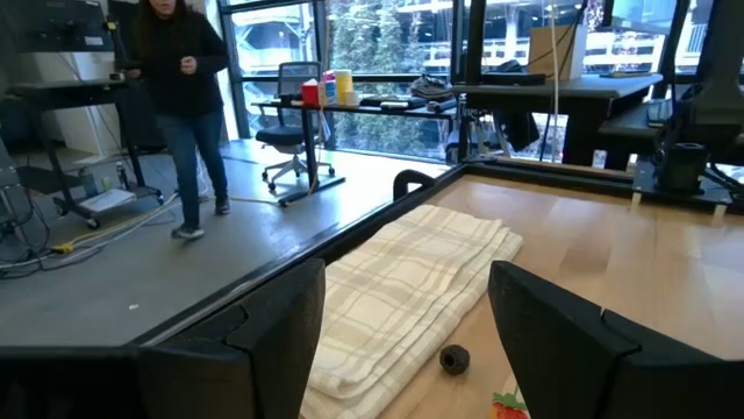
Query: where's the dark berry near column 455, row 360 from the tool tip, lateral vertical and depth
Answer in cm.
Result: That's 5.2 cm right, 15.4 cm down and 14.2 cm forward.
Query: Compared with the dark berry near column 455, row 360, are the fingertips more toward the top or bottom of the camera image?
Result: The fingertips are closer to the top edge than the dark berry near column 455, row 360.
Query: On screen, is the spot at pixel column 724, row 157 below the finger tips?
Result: No.
